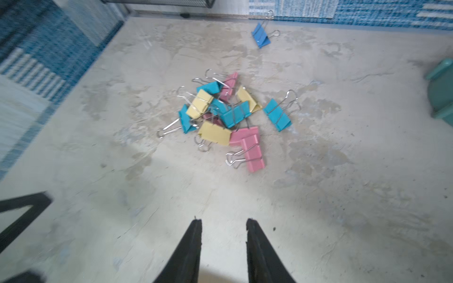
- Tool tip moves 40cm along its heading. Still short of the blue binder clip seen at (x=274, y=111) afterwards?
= Nope.
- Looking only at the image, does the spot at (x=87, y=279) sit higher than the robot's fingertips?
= Nope.
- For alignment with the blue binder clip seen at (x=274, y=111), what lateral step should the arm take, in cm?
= 8.6 right
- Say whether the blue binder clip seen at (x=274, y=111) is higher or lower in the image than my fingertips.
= Higher.
